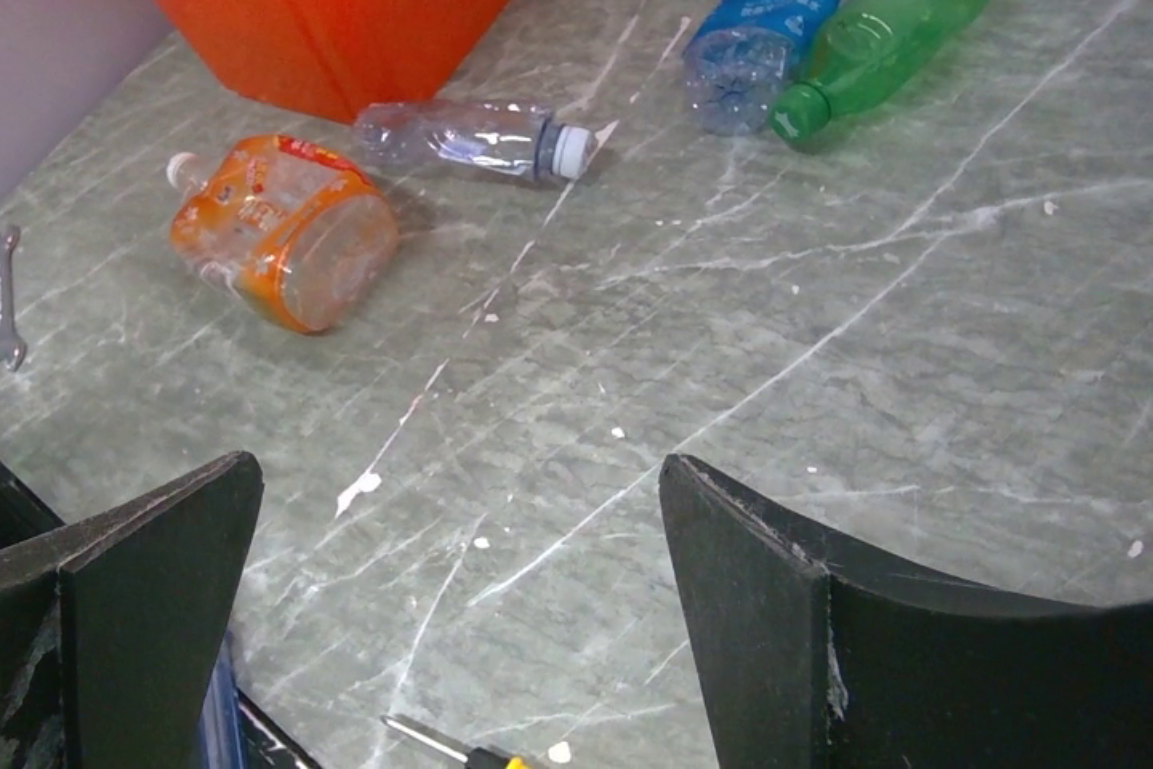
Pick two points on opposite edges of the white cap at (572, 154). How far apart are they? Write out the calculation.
Real size ≈ 3.2 cm
Opposite edges: (568, 178), (578, 126)
Size in the image = √((578 - 568)² + (178 - 126)²) = 53 px
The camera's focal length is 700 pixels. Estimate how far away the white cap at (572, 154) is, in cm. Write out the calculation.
Distance from the camera = focal length × real size / size in the image = 700 × 3.2 / 53 = 42.3 cm
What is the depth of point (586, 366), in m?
0.405
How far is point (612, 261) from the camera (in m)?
0.434
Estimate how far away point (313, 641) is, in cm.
37.0
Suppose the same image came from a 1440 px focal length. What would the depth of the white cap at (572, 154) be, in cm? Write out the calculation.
Distance from the camera = focal length × real size / size in the image = 1440 × 3.2 / 53 = 86.9 cm
